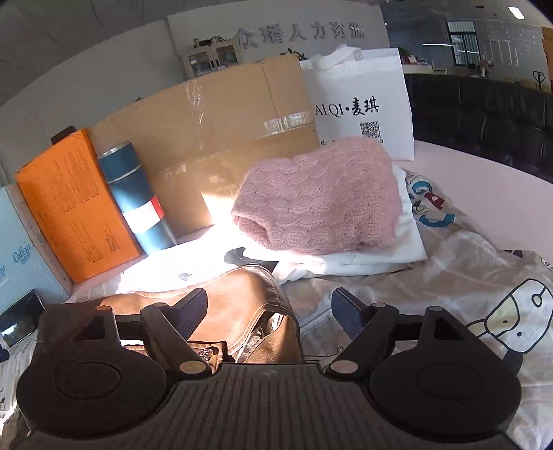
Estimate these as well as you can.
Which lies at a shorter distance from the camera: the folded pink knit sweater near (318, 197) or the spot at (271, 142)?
the folded pink knit sweater near (318, 197)
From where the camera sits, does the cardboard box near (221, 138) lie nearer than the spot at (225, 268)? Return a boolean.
false
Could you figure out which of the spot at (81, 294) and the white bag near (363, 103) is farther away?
the white bag near (363, 103)
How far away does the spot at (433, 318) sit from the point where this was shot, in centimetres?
around 7.3 centimetres
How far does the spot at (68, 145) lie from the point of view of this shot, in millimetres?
around 352 millimetres
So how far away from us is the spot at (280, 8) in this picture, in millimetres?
around 3191 millimetres
